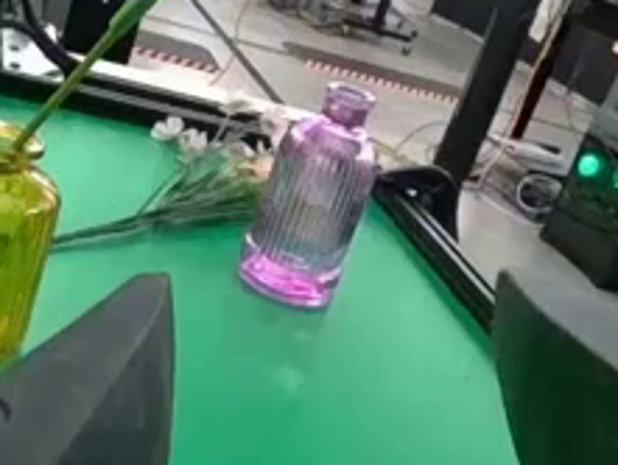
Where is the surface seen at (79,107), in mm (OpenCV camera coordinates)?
(-199, -108, 762)

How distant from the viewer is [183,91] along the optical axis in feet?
2.778

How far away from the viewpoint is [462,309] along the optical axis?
2.089 ft

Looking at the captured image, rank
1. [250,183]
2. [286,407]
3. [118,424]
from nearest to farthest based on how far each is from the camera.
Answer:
[118,424] < [286,407] < [250,183]

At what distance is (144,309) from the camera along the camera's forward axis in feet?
0.300

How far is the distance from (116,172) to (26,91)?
13.6 cm

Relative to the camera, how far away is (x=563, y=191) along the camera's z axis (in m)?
4.076

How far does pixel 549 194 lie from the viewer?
4.392m

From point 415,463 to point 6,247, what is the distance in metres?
0.215

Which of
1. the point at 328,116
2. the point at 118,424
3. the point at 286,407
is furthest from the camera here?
the point at 328,116

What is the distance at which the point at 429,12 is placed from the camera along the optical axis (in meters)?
5.622

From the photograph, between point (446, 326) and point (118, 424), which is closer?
point (118, 424)

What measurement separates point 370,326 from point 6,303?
0.249 metres

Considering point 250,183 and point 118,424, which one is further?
point 250,183

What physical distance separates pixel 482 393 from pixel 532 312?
17.71 inches

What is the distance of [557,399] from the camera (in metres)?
0.092

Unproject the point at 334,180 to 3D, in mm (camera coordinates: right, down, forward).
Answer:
(13, -31, 529)

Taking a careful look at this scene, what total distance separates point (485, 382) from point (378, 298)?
96 millimetres

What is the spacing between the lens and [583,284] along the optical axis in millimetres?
3804

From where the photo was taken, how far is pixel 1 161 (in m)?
0.365

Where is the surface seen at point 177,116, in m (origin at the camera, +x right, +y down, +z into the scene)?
(-0.119, -0.105, 0.798)

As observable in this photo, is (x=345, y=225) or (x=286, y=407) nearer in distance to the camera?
(x=286, y=407)
